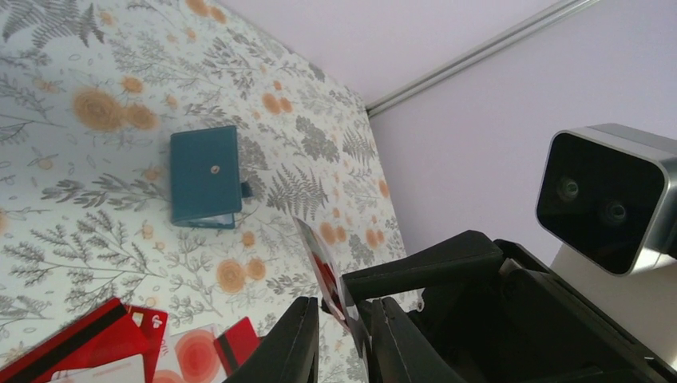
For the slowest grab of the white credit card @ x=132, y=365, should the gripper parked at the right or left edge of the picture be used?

Right

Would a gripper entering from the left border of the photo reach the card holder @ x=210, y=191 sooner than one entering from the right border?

Yes

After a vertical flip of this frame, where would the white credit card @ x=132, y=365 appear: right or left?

Left

